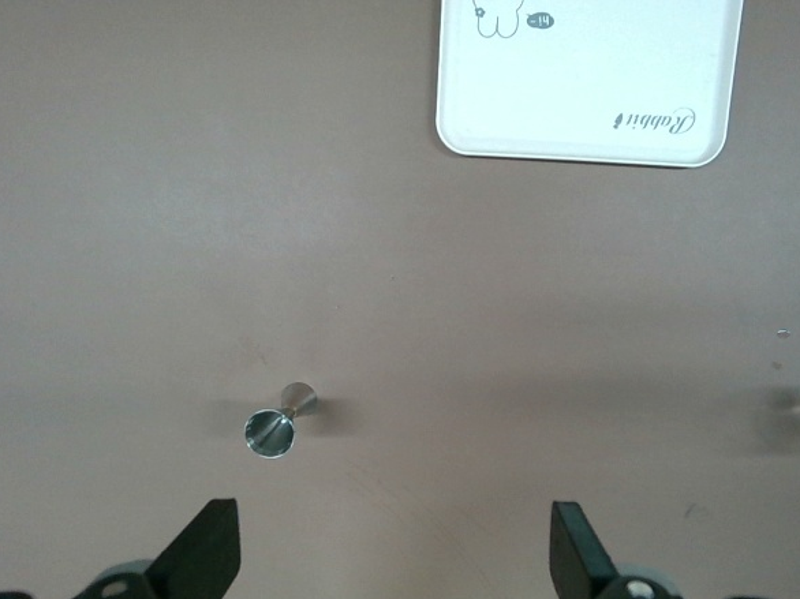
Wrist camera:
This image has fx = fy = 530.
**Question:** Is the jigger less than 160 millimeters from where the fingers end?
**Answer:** No

